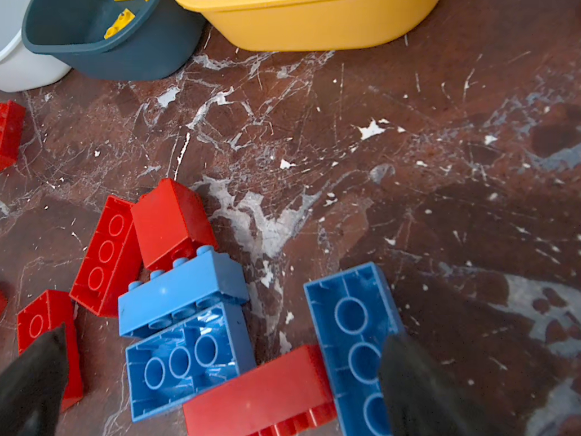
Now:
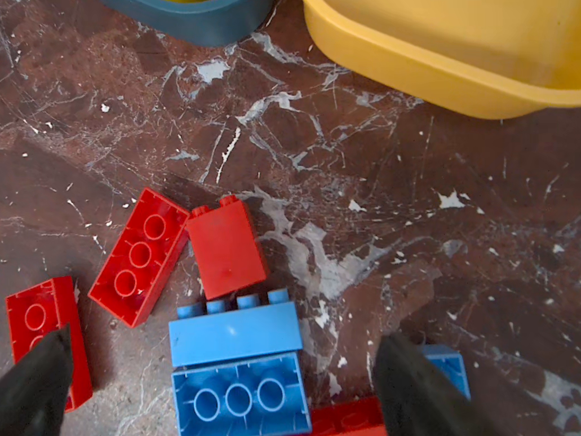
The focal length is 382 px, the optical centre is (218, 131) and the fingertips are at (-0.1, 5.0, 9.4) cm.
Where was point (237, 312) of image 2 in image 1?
[169, 272]
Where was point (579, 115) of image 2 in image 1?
[482, 5]
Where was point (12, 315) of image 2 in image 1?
[21, 328]
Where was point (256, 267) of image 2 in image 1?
[181, 229]
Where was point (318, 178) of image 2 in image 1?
[252, 151]
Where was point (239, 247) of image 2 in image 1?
[168, 216]
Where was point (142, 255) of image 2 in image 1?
[107, 252]
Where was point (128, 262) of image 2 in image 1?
[98, 260]
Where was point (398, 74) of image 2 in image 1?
[288, 30]
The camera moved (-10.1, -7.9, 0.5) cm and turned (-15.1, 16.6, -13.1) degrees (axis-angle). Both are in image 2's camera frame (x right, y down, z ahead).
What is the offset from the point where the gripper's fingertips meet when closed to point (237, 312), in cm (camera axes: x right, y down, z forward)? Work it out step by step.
In image 1: (169, 272)
Lens distortion: small
With the camera's turn undone = (169, 272) rotated by (15.1, -16.6, 13.1) degrees = (34, 145)
Parallax in x = 34 - 237 = -203 px
Pixels from centre = 34 - 218 = -184 px
Depth = (focal length · move right - pixels from centre · move ahead) / parallax = (382 · (-10.1) - (-184) · 0.5) / (-203) = (-3858.2 - (-92)) / (-203) = -3766.2 / (-203) = 18.6 cm
Right of the camera ≈ 1.0 cm
Down from the camera ≈ 8.2 cm
Offset = (right, down, depth) - fingertips = (1.0, 8.2, 18.6) - (-0.1, 5.0, 9.4) = (1.1, 3.2, 9.2) cm
Would closing now pinch that exact spot? no
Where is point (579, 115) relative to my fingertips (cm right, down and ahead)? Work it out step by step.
In image 1: (482, 5)
Lens distortion: small
With the camera's turn undone = (482, 5) rotated by (15.1, -16.6, 13.1) degrees = (390, -38)
Parallax in x = 390 - 579 = -189 px
Pixels from centre = 390 - 218 = 172 px
Depth = (focal length · move right - pixels from centre · move ahead) / parallax = (382 · (-10.1) - 172 · 0.5) / (-189) = (-3858.2 - 86) / (-189) = -3944.2 / (-189) = 20.9 cm
Right of the camera ≈ 19.9 cm
Down from the camera ≈ -0.9 cm
Offset = (right, down, depth) - fingertips = (19.9, -0.9, 20.9) - (-0.1, 5.0, 9.4) = (20.0, -5.9, 11.5) cm
Would closing now pinch that exact spot? no
